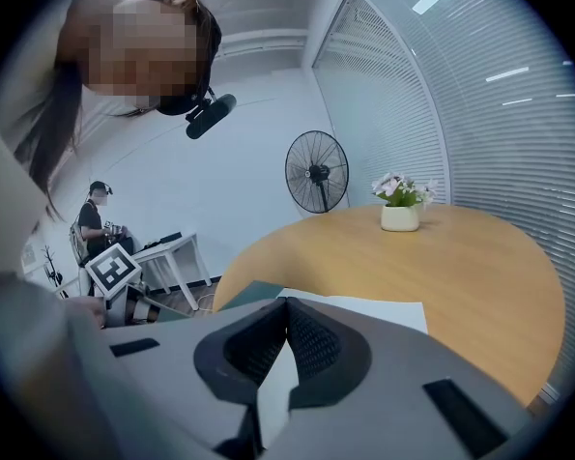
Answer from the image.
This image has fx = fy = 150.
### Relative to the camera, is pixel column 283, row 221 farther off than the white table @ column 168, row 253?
Yes.

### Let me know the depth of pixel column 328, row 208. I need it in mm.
Around 1420 millimetres.

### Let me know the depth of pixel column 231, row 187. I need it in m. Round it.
I'd say 1.64 metres.

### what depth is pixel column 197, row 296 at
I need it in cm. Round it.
Around 164 centimetres.

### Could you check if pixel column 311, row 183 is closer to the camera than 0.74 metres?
No.

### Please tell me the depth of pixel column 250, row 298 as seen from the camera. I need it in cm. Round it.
28 centimetres from the camera.

